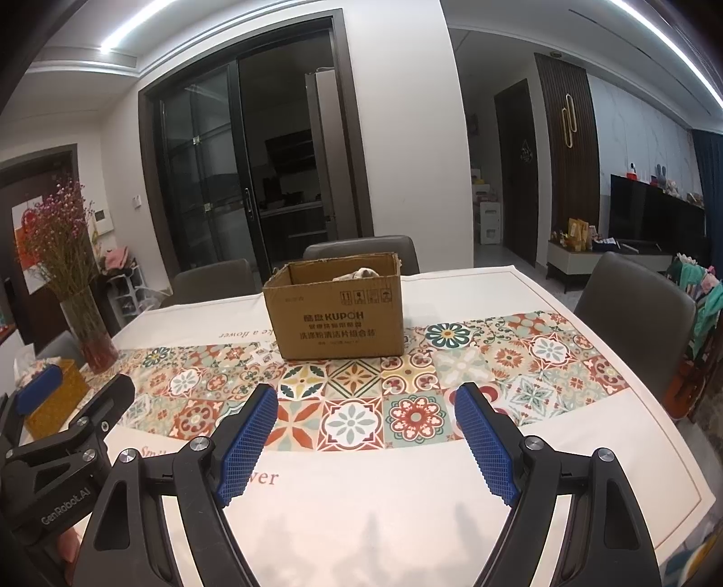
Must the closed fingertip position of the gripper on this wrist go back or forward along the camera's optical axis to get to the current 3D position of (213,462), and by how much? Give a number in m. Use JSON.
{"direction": "back", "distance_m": 0.061}

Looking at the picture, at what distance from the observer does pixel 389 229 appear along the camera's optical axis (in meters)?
1.566

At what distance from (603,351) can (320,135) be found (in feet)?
5.997

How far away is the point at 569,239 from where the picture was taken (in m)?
1.972

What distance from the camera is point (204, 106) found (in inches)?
49.74

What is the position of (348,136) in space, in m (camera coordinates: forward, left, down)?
(1.336, 0.099, -0.979)

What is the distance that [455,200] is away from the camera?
1461 millimetres

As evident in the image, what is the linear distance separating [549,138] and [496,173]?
1436 mm

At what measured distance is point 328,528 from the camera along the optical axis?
234 mm

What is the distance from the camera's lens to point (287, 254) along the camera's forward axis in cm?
365.0

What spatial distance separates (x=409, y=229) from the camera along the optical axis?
5.120 feet

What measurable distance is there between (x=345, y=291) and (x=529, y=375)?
33.6 centimetres

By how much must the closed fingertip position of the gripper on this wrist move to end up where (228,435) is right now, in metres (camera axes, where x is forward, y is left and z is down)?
(-0.050, 0.048, 0.006)

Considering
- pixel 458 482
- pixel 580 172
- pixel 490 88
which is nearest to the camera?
pixel 458 482

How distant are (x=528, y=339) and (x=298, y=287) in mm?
440

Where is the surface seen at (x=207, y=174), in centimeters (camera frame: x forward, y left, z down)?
(151.0, 108.2, -92.9)

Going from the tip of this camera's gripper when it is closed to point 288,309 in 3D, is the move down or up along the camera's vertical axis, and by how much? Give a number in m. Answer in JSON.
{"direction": "up", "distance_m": 0.039}

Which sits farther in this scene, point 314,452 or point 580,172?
point 580,172

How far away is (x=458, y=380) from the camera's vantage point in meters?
0.418

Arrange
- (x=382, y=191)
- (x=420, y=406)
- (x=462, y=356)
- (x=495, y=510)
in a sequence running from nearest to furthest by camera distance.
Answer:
(x=495, y=510)
(x=420, y=406)
(x=462, y=356)
(x=382, y=191)

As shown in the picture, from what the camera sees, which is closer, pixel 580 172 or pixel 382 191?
pixel 382 191

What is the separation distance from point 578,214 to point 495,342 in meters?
2.626

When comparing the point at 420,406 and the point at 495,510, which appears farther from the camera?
the point at 420,406

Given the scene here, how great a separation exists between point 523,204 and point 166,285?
3670 mm

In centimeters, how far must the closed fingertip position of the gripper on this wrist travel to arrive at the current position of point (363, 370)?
35.1

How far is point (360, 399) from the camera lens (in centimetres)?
41.5

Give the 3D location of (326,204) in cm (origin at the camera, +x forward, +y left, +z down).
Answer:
(175.6, 26.6, -71.1)
